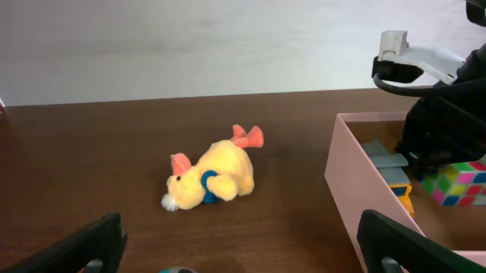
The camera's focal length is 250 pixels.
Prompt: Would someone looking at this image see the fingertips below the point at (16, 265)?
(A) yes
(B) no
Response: B

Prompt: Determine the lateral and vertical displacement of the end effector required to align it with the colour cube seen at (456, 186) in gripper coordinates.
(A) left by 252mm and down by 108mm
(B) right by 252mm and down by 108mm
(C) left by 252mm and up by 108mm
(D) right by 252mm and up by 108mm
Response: B

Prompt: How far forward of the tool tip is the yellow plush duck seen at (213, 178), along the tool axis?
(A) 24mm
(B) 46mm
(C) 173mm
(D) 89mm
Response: C

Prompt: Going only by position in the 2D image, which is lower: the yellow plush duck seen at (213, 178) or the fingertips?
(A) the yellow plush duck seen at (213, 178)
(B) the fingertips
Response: B

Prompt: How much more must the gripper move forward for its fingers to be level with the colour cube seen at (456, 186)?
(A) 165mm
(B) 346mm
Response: A

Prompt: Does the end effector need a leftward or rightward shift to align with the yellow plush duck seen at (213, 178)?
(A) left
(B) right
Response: A

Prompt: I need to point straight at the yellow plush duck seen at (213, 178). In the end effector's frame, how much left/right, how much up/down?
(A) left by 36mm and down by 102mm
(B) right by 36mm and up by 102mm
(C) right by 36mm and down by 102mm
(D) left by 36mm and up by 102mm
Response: A

